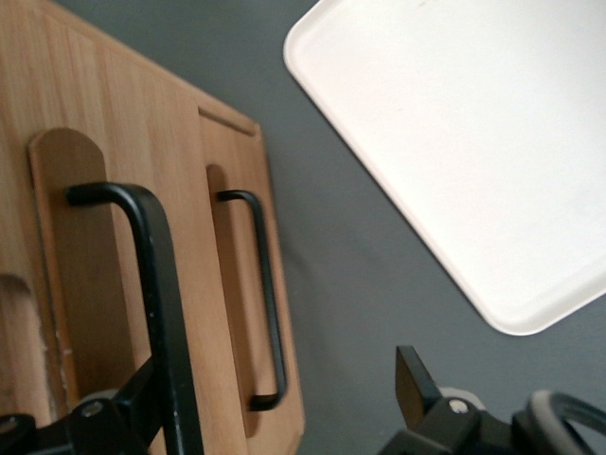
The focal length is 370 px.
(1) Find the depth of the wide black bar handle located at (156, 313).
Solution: 4.7in or so.
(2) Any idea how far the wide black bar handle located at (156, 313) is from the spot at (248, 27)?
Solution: ~14.4in
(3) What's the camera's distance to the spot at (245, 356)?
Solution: The camera is 11.3in from the spot at (245, 356).
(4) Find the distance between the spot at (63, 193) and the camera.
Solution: Maybe 5.5in.
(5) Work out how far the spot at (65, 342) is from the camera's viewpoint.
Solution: Somewhere near 5.2in.
